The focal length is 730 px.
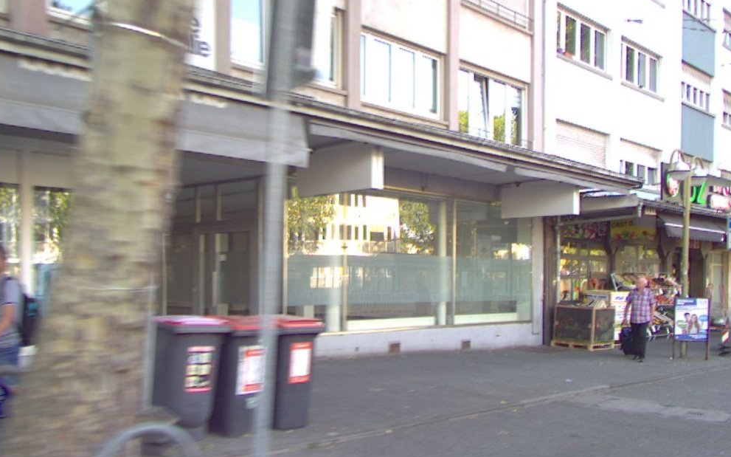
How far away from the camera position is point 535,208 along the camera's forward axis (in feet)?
52.4

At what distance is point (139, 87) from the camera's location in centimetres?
349

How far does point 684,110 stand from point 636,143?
2.54 meters

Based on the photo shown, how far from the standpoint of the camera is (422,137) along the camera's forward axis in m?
11.2

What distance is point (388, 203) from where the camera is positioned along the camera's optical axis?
1766 centimetres

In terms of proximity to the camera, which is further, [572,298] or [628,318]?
[572,298]

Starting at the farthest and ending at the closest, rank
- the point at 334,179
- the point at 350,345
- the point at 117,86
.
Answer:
the point at 350,345
the point at 334,179
the point at 117,86

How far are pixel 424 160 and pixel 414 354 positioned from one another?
3433 mm

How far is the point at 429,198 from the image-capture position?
16608 millimetres

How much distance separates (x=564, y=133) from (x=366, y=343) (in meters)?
8.94

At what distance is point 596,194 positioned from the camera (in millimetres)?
17408

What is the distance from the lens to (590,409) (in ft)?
29.3

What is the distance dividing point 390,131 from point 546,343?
8622 millimetres

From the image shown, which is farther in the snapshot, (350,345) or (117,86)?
(350,345)

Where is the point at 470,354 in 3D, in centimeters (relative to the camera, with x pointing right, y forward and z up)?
(197, 1398, -229)

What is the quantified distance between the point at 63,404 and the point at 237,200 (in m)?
9.65

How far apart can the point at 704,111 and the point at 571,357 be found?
47.8 ft

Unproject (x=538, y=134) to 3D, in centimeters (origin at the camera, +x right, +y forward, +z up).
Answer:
(404, 1799, 211)

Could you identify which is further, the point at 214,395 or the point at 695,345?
the point at 695,345

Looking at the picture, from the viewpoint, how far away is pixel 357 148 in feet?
36.5

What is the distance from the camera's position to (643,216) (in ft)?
56.3

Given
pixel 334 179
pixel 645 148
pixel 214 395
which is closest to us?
pixel 214 395

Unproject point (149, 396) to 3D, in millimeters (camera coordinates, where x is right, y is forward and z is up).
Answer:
(-1755, 5734, -1311)
